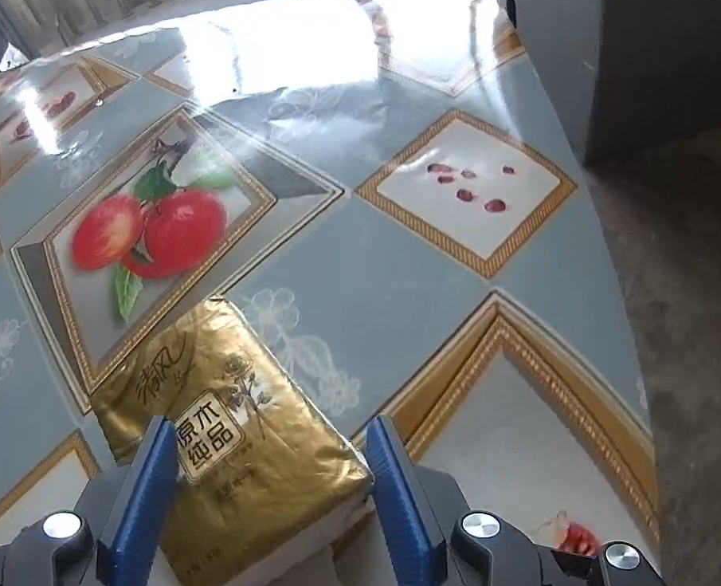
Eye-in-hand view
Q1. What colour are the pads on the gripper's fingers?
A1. Blue.

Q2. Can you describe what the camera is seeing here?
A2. A gripper with two padded fingers is positioned around a shiny packet with Chinese writing on it. The packet lies on a table covered with a glossy sheet printed with framed fruit pictures and pale flowers. Bright light reflects off the far part of the table, and a bare floor shows at the right.

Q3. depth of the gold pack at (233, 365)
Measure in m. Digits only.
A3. 0.125

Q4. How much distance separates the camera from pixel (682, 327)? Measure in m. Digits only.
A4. 0.617

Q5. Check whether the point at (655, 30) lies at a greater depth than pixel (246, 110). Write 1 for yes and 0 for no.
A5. 1

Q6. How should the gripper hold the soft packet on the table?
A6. Gently by its sides, without crushing it.

